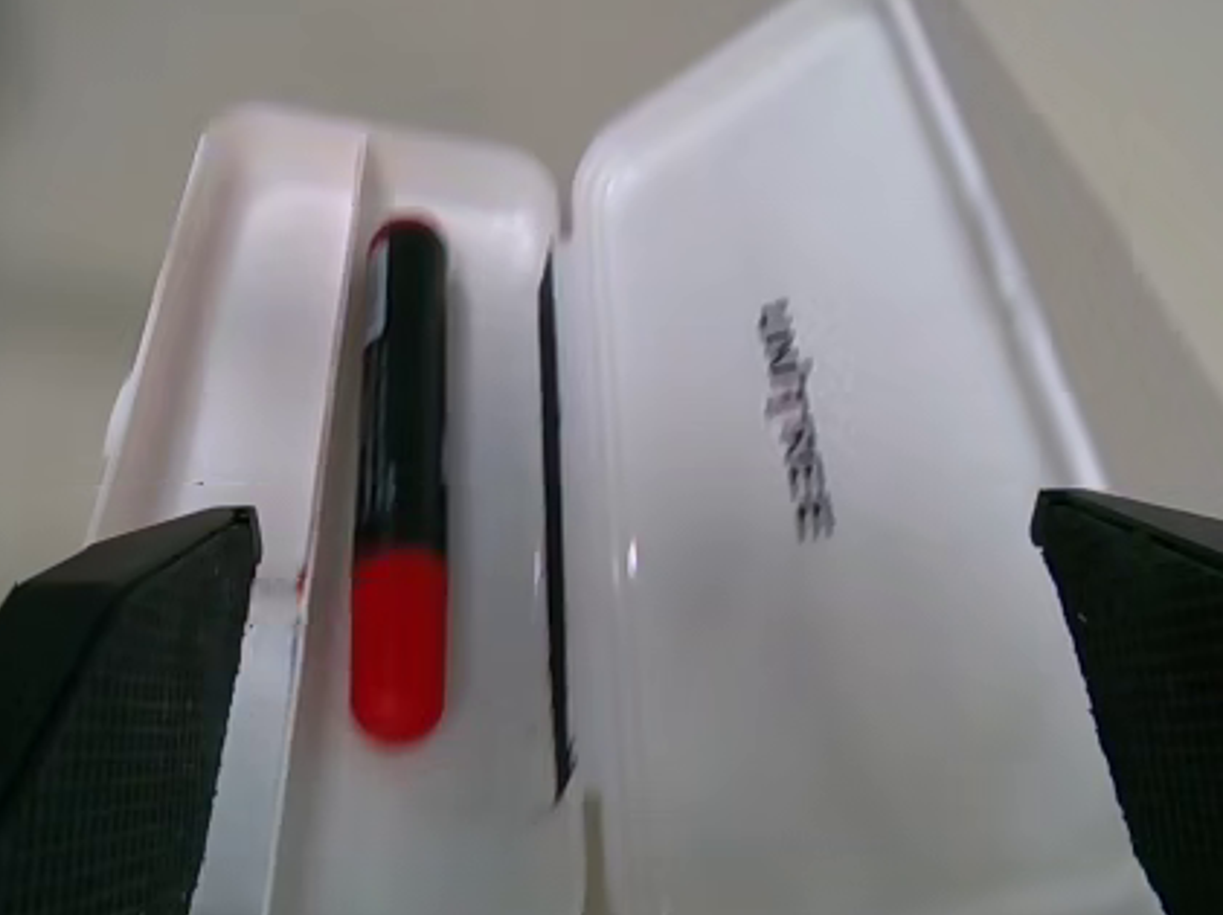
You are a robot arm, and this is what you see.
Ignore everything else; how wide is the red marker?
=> Around 1.6 cm across.
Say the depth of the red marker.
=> It's roughly 21.4 cm from the lens.
